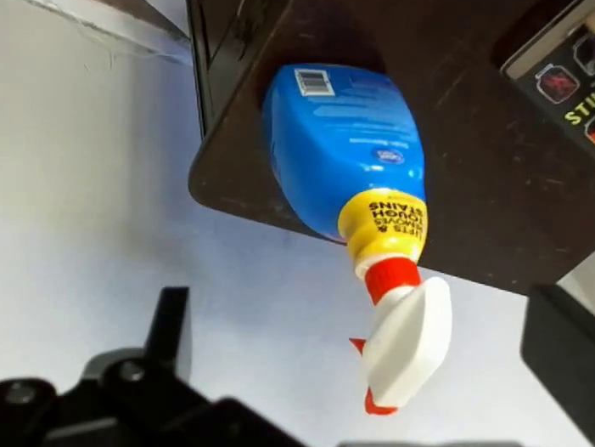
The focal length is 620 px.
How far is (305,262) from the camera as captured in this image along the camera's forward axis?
1.03 m

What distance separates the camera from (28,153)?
0.87 meters

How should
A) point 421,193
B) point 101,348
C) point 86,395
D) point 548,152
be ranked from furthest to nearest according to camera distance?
point 101,348
point 548,152
point 421,193
point 86,395

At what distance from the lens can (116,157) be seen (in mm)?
965

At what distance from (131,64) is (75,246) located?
1.625 ft

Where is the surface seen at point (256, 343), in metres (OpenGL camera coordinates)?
(-0.057, -0.166, -0.852)

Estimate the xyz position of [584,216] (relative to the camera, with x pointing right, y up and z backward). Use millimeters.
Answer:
(310, 8, -709)

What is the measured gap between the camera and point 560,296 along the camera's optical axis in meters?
0.15

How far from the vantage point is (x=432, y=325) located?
1.110 ft

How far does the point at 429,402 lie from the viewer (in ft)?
3.15

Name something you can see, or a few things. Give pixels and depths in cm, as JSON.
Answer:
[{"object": "blue spray bottle", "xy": [347, 149], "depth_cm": 43.0}]

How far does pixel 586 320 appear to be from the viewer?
14.0 cm

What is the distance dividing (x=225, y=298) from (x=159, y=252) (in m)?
0.12

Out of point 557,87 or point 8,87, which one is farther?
point 8,87

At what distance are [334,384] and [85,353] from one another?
355 millimetres

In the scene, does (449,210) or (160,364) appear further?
(449,210)

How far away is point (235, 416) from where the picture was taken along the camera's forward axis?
0.307 ft

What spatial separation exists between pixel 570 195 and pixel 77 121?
716mm
